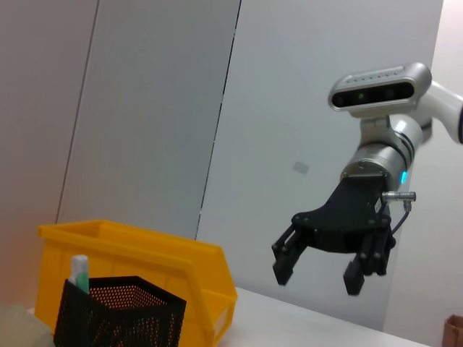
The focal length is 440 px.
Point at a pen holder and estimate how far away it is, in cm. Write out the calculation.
Pixel: (126, 312)
Edges: (58, 311), (184, 311)
Apparent size = 184 − 58 = 126 px
Real size ≈ 9.7 cm
Depth = focal length × real size / apparent size = 440 × 9.7 / 126 = 33.9 cm
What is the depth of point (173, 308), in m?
0.342
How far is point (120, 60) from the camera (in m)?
0.643
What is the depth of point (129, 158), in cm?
69.8
